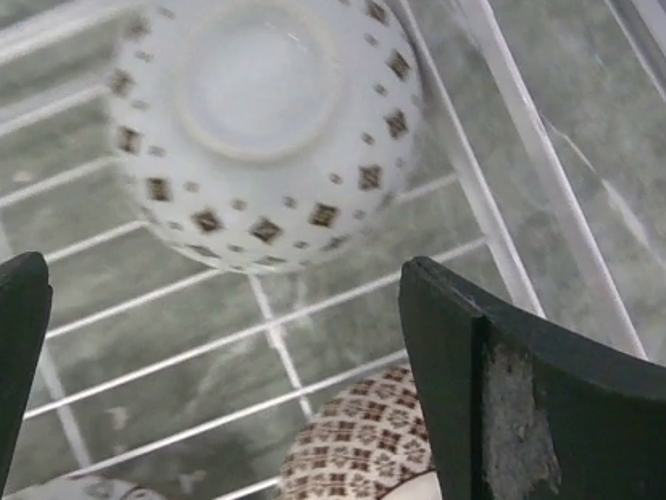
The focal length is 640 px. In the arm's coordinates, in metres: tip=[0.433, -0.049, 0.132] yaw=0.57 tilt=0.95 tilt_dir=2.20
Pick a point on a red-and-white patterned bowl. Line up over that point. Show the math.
Red-and-white patterned bowl: pixel (362, 447)
Where the gripper would land: (251, 255)
Error right in the image ≈ 0.034 m
Error up in the image ≈ -0.058 m
Image right, in the arm's axes = (cos(yaw), sin(yaw)) = (cos(0.57), sin(0.57)) = (0.842, 0.540)
Image up, in the arm's axes = (-sin(yaw), cos(yaw)) = (-0.540, 0.842)
Move = error right × image right + error up × image up = 0.034 × (0.842, 0.540) + (-0.058) × (-0.540, 0.842) = (0.060, -0.030) m
Goal = tip + move = (0.433, -0.049) + (0.060, -0.030) = (0.493, -0.079) m
Length of the move = √(0.060² + (-0.030)²) = 0.067 m
Lined up to begin with (within 0.02 m)? 0.067 ≥ 0.02, so no
